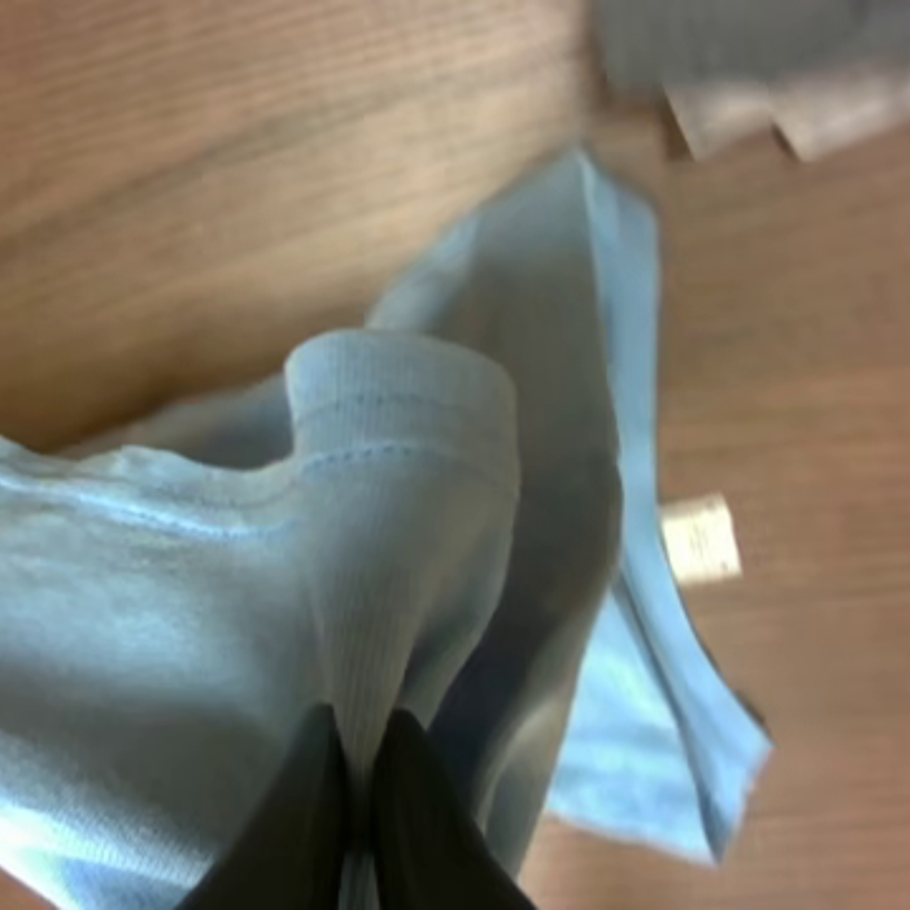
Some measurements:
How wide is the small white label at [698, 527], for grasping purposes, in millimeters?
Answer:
24
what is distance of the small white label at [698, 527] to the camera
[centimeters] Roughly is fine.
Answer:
28
